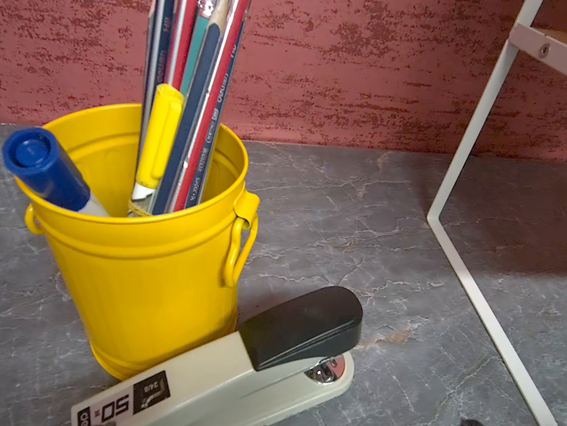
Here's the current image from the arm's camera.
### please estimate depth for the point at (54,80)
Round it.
around 40 centimeters

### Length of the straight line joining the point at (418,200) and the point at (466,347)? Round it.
around 16 centimeters

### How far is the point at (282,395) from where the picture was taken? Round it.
around 19 centimeters

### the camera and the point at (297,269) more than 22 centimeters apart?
yes

